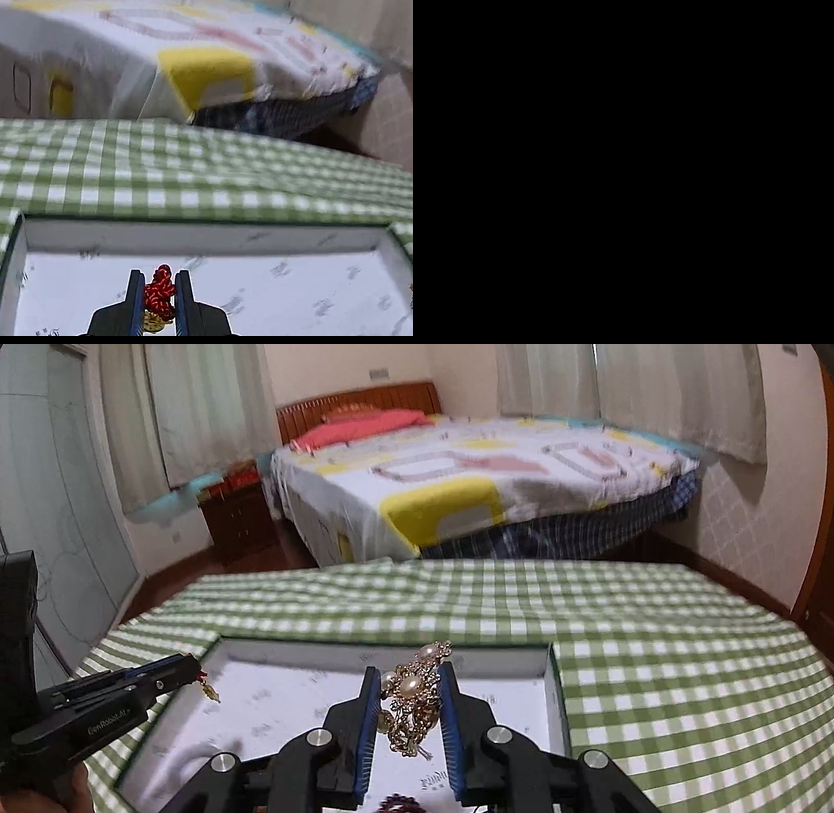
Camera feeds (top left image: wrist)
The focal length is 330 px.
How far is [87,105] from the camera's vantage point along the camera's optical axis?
0.505 m

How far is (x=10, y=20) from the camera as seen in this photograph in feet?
2.017

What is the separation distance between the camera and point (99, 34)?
0.460 metres

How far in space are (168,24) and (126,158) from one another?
416mm

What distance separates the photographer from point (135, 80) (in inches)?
16.80

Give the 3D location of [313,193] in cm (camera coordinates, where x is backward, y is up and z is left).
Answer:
(-34.3, -2.5, -11.7)

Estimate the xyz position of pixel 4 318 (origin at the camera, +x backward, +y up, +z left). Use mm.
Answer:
(-139, -80, 108)

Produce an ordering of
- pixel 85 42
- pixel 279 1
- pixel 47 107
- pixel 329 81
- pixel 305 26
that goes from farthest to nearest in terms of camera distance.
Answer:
pixel 279 1, pixel 305 26, pixel 329 81, pixel 47 107, pixel 85 42

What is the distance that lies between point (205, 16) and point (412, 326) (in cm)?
85.9

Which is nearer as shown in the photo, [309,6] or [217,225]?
[217,225]

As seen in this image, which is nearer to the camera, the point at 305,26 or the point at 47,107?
the point at 47,107

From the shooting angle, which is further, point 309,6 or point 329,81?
point 309,6

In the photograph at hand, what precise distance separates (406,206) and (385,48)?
125.2 centimetres

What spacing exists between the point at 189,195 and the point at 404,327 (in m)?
0.229

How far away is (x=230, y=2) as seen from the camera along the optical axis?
4.933ft

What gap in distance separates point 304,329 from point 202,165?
20.9 centimetres

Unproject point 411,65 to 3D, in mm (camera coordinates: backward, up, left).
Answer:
(-1290, 501, -988)

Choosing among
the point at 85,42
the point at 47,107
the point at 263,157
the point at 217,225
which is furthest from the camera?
the point at 47,107

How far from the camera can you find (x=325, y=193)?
1.277 feet

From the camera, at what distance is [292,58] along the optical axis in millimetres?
833

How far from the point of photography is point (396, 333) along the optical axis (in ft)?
0.714

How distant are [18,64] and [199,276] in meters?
0.643

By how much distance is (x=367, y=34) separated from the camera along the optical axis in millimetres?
1333
